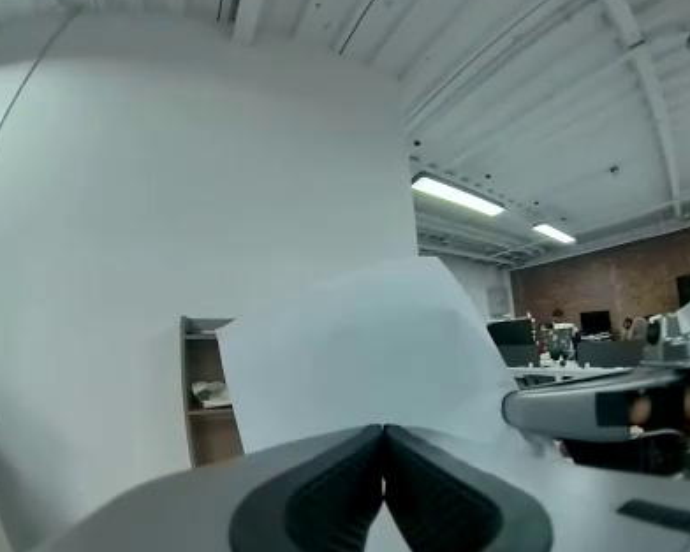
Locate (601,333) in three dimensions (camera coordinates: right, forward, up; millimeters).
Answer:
(4284, 3189, -903)

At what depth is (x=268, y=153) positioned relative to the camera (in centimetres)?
107.8

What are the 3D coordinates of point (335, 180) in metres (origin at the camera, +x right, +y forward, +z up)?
(-0.049, 1.182, 0.435)

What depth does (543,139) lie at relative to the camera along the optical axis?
75.13 inches

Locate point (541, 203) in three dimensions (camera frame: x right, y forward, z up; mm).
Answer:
(2614, 2973, 1051)

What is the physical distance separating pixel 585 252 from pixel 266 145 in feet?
17.42

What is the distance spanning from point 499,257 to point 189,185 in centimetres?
471.1

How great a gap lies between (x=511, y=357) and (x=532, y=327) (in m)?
0.42

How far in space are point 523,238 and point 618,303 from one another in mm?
2079

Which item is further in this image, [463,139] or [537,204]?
[537,204]

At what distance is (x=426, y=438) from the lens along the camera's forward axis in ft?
0.28

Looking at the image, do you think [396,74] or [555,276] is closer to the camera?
[396,74]

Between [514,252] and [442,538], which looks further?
[514,252]

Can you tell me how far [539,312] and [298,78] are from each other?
209.53 inches

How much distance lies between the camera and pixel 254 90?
3.649ft

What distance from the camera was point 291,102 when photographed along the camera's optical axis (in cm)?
117.9

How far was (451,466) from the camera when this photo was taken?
0.206ft

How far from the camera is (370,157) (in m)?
1.30

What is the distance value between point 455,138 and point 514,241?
283.4 centimetres

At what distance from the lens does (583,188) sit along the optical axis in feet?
8.12

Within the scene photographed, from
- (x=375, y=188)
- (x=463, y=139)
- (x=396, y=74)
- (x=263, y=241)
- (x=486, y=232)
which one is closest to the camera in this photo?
(x=263, y=241)

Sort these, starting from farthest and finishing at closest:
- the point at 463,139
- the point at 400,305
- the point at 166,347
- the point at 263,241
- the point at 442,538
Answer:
1. the point at 463,139
2. the point at 263,241
3. the point at 166,347
4. the point at 400,305
5. the point at 442,538

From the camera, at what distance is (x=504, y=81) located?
4.760 feet
